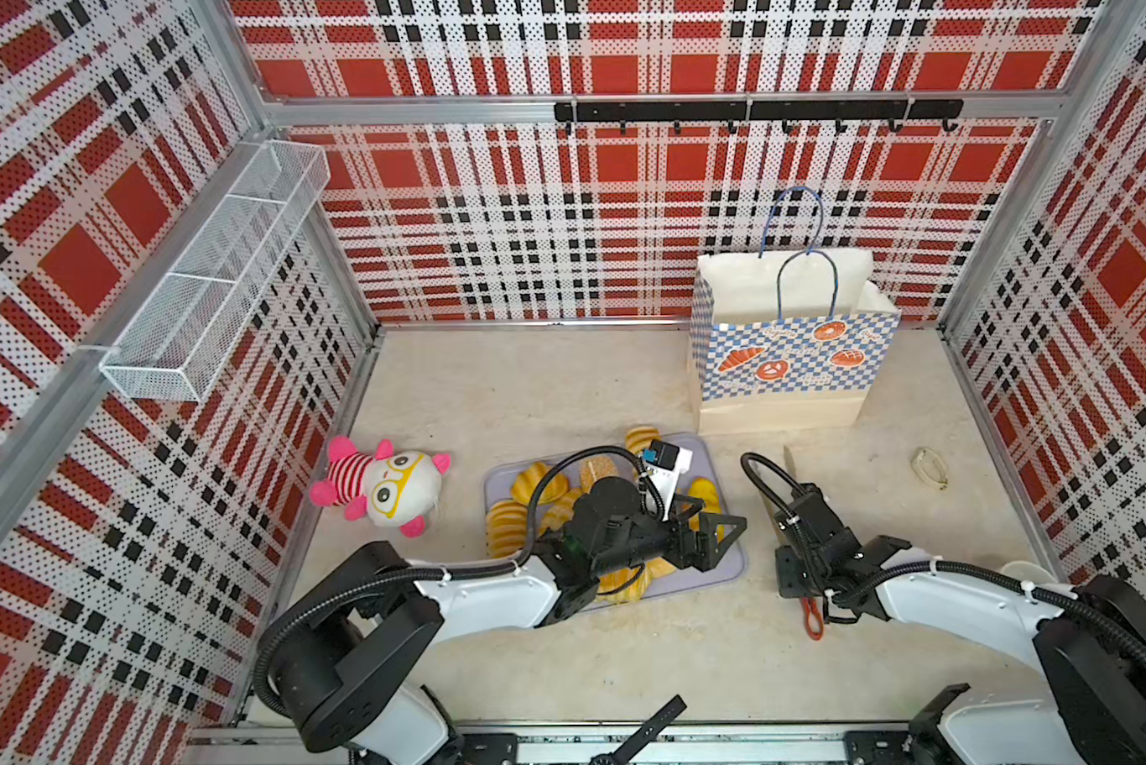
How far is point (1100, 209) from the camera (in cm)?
87.9
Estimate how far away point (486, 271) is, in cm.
120.2
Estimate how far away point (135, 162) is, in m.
0.70
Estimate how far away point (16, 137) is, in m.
0.57
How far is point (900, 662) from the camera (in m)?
0.83
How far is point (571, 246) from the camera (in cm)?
115.4
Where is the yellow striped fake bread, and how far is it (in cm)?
(704, 488), 95.1 cm
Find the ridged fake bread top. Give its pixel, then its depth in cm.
(640, 438), 100.8 cm
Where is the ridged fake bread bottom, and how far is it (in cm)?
(618, 587), 75.4 cm
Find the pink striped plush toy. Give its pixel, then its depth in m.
(388, 485), 0.918 m
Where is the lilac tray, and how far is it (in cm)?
(602, 500), 65.8 cm
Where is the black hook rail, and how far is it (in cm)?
(675, 112), 89.9 cm
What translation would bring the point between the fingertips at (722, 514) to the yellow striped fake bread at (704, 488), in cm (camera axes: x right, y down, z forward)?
-0.8, -1.0, 14.4
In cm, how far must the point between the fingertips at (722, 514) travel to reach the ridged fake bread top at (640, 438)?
24.2
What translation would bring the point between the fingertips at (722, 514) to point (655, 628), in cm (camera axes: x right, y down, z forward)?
-8.6, 17.0, 5.1
